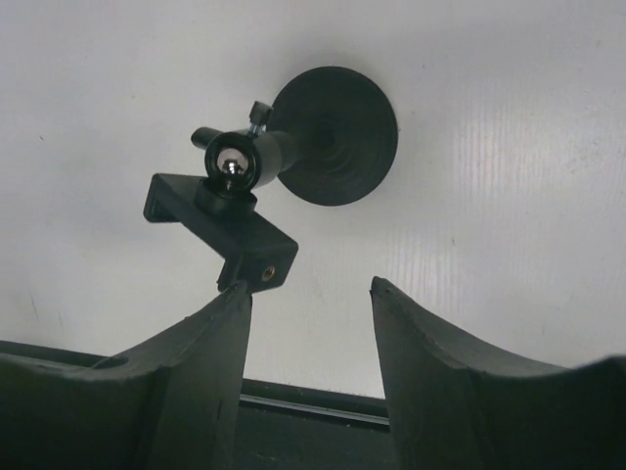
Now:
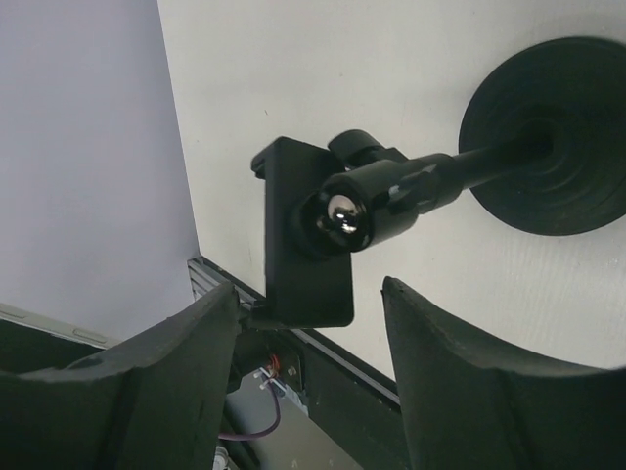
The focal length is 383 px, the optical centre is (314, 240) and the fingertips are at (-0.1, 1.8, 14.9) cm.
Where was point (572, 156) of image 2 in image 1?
[345, 145]
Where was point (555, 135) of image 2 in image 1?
[335, 131]
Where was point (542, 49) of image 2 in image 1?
[320, 71]
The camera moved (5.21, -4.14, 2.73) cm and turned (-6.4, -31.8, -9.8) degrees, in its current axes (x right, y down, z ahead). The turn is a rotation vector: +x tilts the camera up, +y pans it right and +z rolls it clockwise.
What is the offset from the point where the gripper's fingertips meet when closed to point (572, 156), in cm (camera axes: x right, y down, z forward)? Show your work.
In image 1: (345, 145)
Lens distortion: small
Corrected for the turn = (345, 145) rotated by (6.4, 31.8, 9.8) degrees = (631, 96)
Shift in y = 96 - 156 = -60 px
Pixels from centre = 96 - 240 = -144 px
Depth = (focal length × move down - pixels from centre × move ahead) / shift = (383 × (-4.14) - (-144) × 2.73) / (-60) = (-1585.62 - (-393.12)) / (-60) = -1192.5 / (-60) = 19.9 cm
Right of the camera ≈ 13.6 cm
Down from the camera ≈ -4.4 cm
Offset = (right, down, depth) - fingertips = (13.6, -4.4, 19.9) - (-0.1, 1.8, 14.9) = (13.7, -6.2, 5.0) cm
If I closed now, would that point be between the fingertips? no
